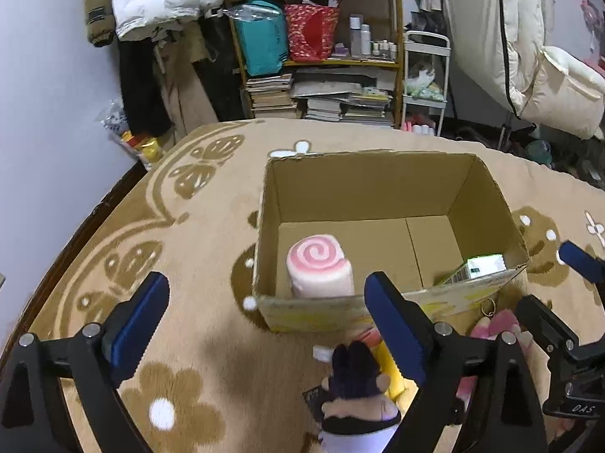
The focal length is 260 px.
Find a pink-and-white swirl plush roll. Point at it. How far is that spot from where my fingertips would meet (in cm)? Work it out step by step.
Where the fingertips would meet: at (266, 270), depth: about 13.1 cm
Pink-and-white swirl plush roll: at (320, 267), depth: about 21.3 cm
Forward = object depth - fingertip depth = 21.3 - 13.1 = 8.2 cm
Right of the fingertips: about 4.5 cm
Down from the fingertips: about 2.0 cm
Total distance = sqrt(forward^2 + right^2 + down^2) = sqrt(8.2^2 + 4.5^2 + 2.0^2) = 9.6 cm
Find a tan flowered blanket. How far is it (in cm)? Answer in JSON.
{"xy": [143, 265], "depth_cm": 33.2}
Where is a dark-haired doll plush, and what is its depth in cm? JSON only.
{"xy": [355, 392], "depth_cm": 14.3}
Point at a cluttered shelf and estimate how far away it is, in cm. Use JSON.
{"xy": [322, 52], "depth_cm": 91.0}
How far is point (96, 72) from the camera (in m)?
0.88
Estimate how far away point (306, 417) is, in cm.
17.8
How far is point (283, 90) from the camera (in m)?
1.05
